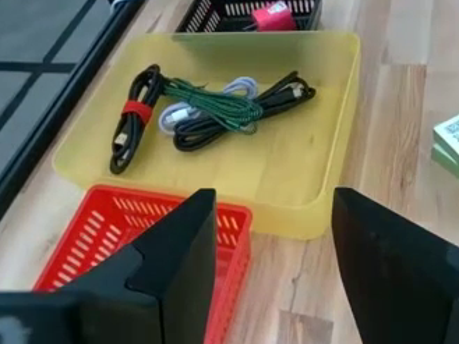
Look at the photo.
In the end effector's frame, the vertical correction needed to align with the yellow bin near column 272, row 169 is 120 mm down.
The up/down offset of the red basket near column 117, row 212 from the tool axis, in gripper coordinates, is 150 mm down.
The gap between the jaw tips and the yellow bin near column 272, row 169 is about 308 mm.
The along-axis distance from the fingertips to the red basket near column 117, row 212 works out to 255 mm.
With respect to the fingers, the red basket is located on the left.
